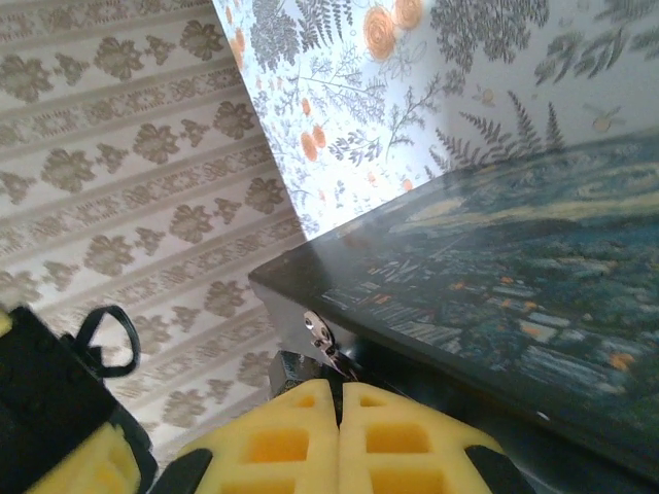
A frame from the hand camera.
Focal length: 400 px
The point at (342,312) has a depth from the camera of 129 mm.
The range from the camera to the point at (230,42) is 614 mm.
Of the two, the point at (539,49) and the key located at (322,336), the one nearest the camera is the key located at (322,336).
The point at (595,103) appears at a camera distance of 205 mm.
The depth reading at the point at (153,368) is 654 mm.
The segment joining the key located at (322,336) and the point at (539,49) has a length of 199 mm.
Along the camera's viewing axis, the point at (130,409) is 636 mm out.
